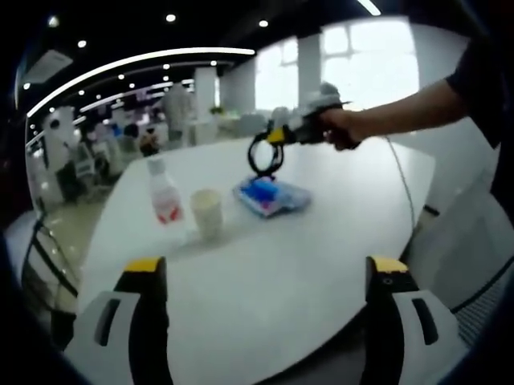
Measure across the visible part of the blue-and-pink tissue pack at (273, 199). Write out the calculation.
Physical size: about 20.1 cm
Opposite edges: (234, 188), (303, 208)
Size in the image = sqrt((303 - 234)^2 + (208 - 188)^2) = 72 px
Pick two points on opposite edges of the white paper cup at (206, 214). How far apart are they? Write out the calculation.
Physical size: about 5.2 cm
Opposite edges: (193, 215), (221, 213)
Size in the image = sqrt((221 - 193)^2 + (215 - 213)^2) = 28 px
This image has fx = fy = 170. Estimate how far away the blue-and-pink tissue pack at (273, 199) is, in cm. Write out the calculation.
Depth = focal length * physical size / size in the image = 170 * 20.1 / 72 = 47.5 cm
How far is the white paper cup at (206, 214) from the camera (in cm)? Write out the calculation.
Depth = focal length * physical size / size in the image = 170 * 5.2 / 28 = 31.6 cm
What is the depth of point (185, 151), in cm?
93.8
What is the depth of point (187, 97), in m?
2.217
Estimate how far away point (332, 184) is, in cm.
54.5
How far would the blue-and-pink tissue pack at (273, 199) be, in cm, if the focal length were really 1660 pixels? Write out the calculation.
Depth = focal length * physical size / size in the image = 1660 * 20.1 / 72 = 463.4 cm
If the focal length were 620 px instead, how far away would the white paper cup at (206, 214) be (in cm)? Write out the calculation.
Depth = focal length * physical size / size in the image = 620 * 5.2 / 28 = 115.1 cm
